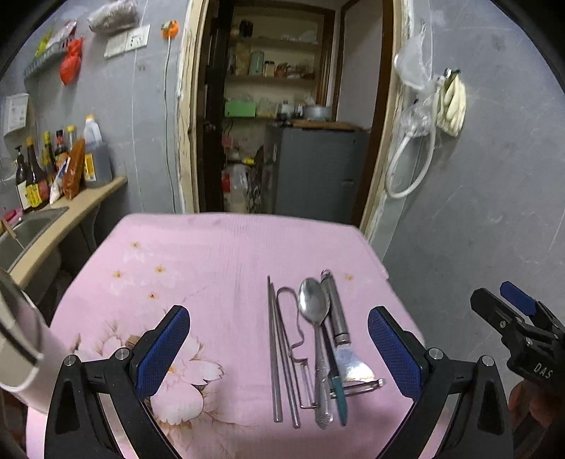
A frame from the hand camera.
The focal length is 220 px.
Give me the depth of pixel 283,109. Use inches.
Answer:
60.3 in
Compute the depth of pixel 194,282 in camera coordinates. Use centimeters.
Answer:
25.5 cm
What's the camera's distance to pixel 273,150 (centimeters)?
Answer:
109.1 cm
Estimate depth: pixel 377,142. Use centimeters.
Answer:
70.0 cm
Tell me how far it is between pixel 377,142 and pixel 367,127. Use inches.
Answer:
17.1 in
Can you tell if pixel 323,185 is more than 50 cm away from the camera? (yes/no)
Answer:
Yes
